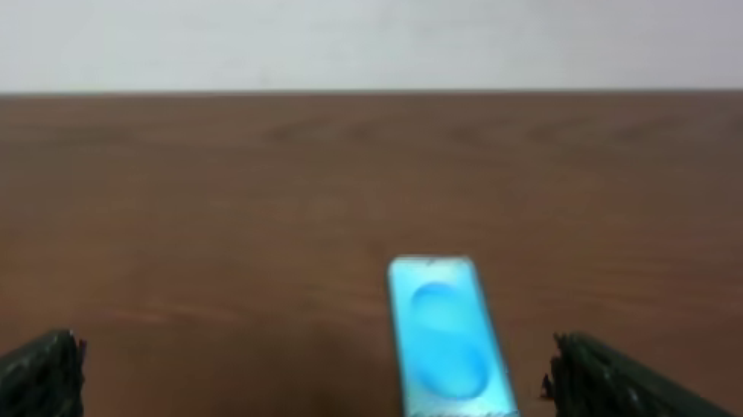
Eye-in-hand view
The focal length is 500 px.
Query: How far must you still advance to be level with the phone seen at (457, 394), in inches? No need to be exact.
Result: 6 inches.
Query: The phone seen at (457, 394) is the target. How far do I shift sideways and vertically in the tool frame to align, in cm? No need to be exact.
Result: 9 centimeters to the right; 19 centimeters down.
